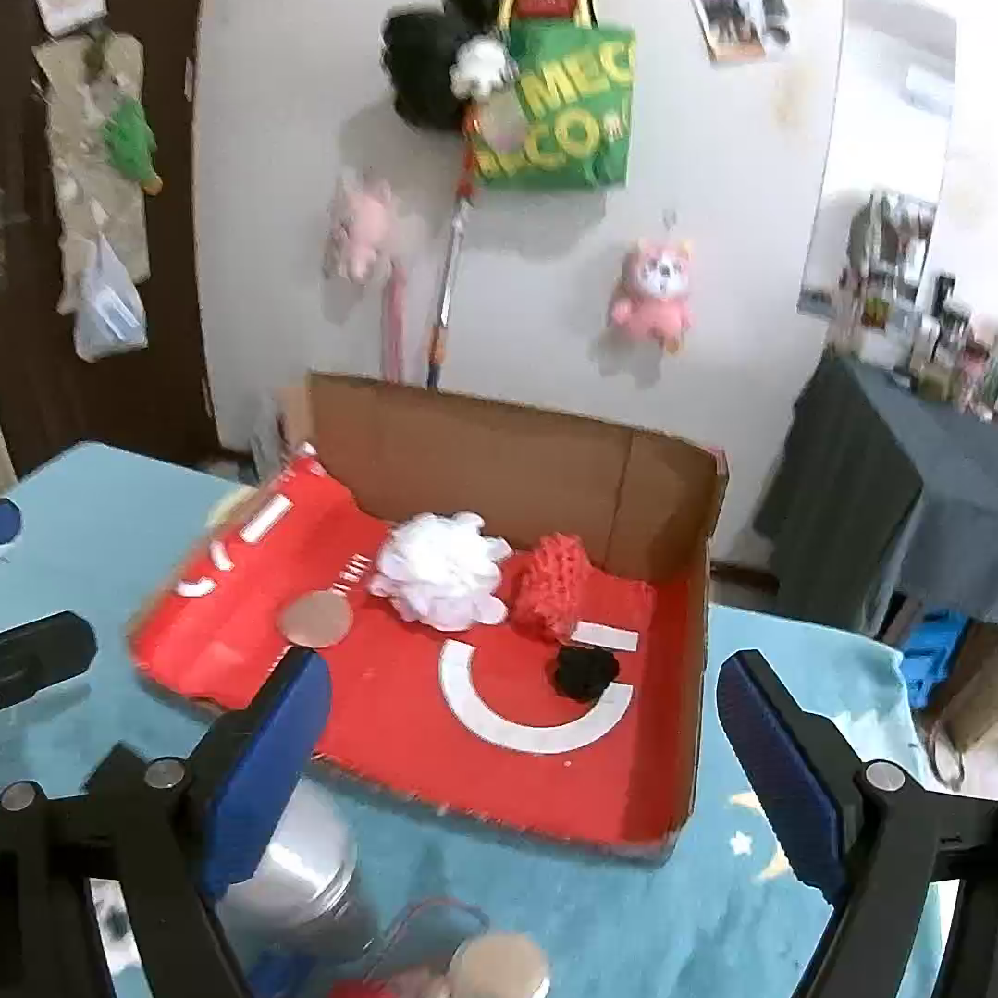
Question: Planning a pinch grasp: is the black scrunchie at pixel <585, 671> narrower than the 20 mm finger gap?
Answer: No.

Question: Let me know the depth of the black scrunchie at pixel <585, 671>. No need to be exact.
Answer: About 367 mm.

